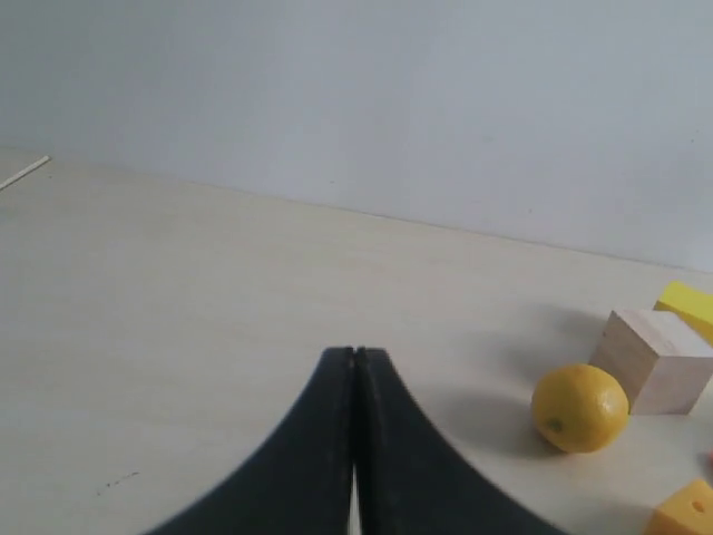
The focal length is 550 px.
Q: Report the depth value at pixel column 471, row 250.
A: approximately 26.3in
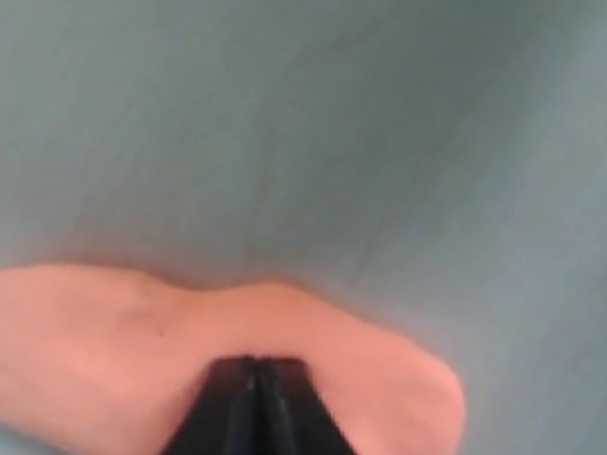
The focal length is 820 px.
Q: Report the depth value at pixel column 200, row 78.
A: approximately 4.2in
